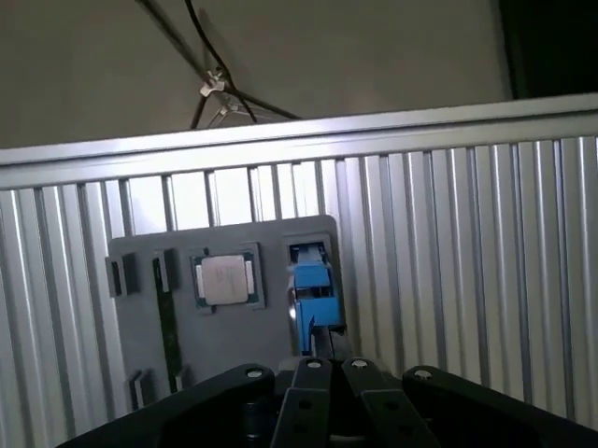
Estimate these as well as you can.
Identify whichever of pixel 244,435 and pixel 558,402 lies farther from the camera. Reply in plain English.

Depth comparison of pixel 244,435 and pixel 558,402: the farther is pixel 558,402.

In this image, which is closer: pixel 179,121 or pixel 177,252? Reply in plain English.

Between pixel 179,121 and pixel 177,252, the one that comes first in depth is pixel 177,252.

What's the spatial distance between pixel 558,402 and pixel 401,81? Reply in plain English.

Pixel 558,402 and pixel 401,81 are 94.3 cm apart.

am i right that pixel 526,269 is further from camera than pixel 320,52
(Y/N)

N

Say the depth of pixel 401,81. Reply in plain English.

Looking through the camera, pixel 401,81 is about 107.5 cm away.

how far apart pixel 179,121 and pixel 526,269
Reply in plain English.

The segment joining pixel 179,121 and pixel 526,269 has a length of 100.4 cm.

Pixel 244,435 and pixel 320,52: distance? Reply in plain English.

Measured in 3D, the distance from pixel 244,435 to pixel 320,52 is 113.1 cm.

